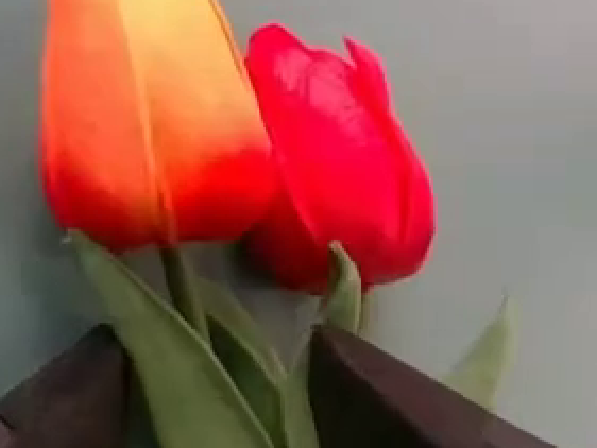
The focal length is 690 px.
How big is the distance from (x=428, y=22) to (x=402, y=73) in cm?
1.5

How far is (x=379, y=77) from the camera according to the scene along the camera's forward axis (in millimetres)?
115

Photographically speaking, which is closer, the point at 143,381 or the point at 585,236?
the point at 143,381

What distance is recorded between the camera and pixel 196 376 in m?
0.094

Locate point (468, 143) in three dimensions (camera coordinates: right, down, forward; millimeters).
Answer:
(36, -18, 162)

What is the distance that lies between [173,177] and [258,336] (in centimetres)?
3.4

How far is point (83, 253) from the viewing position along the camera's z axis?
8.7cm

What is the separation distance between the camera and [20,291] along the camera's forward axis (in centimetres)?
9.2

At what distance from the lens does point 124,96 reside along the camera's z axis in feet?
0.274

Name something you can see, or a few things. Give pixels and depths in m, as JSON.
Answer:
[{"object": "red tulip", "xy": [338, 162], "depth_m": 0.104}, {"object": "orange tulip", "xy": [139, 88], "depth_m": 0.084}, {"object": "leaf", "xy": [338, 287], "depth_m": 0.105}]

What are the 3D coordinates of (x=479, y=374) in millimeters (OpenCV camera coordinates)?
(38, 33, 158)

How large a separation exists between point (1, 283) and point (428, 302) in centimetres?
8.9

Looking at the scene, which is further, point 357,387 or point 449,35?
point 449,35

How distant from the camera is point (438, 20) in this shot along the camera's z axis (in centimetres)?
15.8

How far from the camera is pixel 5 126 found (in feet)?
0.305

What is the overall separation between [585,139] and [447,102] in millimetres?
54

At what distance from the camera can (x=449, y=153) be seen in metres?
0.157

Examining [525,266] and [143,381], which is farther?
[525,266]
